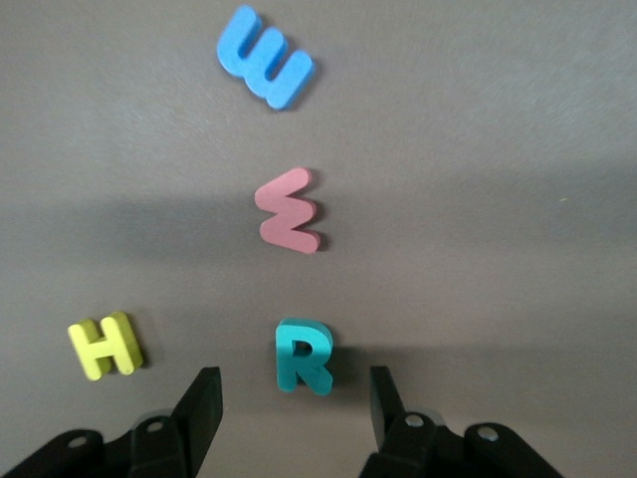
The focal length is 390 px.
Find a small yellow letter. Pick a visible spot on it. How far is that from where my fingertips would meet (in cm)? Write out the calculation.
Where the fingertips would meet: at (295, 381), depth ~ 16.4 cm
Small yellow letter: at (117, 344), depth ~ 19.1 cm
Forward = object depth - fingertip depth = 19.1 - 16.4 = 2.7 cm
Right of the fingertips ~ -9.1 cm
Down from the fingertips ~ -0.8 cm
Straight-line distance = sqrt(forward**2 + right**2 + down**2) = sqrt(2.7**2 + (-9.1)**2 + (-0.8)**2) = 9.5 cm
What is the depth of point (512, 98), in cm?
14.5
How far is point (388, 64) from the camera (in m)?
0.150
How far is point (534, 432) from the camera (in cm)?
17.2
